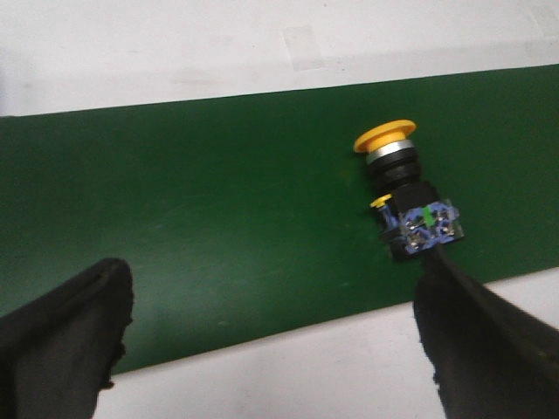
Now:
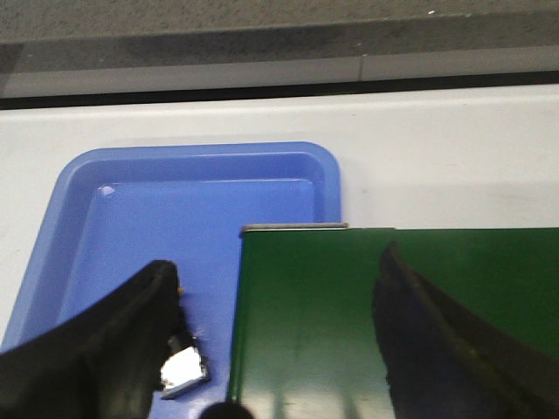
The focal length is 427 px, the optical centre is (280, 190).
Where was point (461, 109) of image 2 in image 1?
out of view
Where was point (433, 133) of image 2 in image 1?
[116, 16]
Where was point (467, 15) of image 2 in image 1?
out of view
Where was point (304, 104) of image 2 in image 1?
out of view
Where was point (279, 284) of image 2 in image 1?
out of view
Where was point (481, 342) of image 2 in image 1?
on the gripper
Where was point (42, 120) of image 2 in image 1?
out of view
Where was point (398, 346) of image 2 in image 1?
on the gripper
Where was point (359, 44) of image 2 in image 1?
out of view
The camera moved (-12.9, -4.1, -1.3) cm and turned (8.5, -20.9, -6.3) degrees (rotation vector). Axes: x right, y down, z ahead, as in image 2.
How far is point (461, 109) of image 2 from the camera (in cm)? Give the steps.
Same point in image 1: out of view, so can't triangulate
Estimated depth ≈ 42.0 cm
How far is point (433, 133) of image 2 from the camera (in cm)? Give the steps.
Same point in image 1: (116, 16)
Lens distortion: small
Corrected for the turn = (116, 16) rotated by (-8.5, 20.9, 6.3) degrees = (297, 87)
Disparity in x = 297 − 433 = -136 px
Pixels from centre = 297 − 280 = 17 px
Depth = (focal length × move right − pixels from centre × move ahead) / disparity = (427 × (-12.9) − 17 × (-1.3)) / (-136) = (-5508.3 − (-22.1)) / (-136) = -5486.2 / (-136) = 40.3 cm
